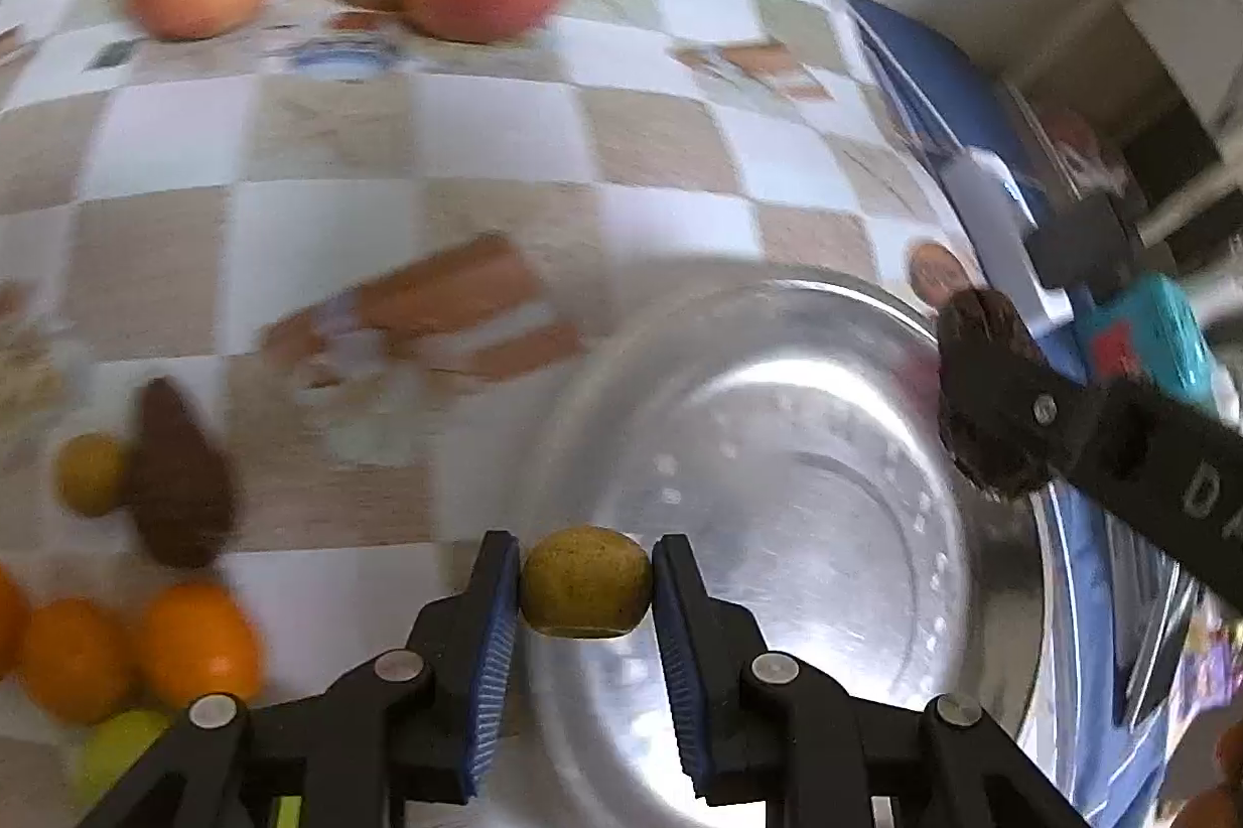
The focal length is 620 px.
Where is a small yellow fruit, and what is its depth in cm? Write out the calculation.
Location: (586, 580)
Edge pixels: (585, 526), (585, 638)
Apparent span = 638 - 526 = 112 px
True span ≈ 2.2 cm
Distance from the camera = focal length * true span / apparent span = 620 * 2.2 / 112 = 12.2 cm
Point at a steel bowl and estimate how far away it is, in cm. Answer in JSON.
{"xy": [766, 416], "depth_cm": 21.8}
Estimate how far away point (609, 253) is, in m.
0.214
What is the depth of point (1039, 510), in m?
0.211
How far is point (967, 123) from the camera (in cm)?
36.6
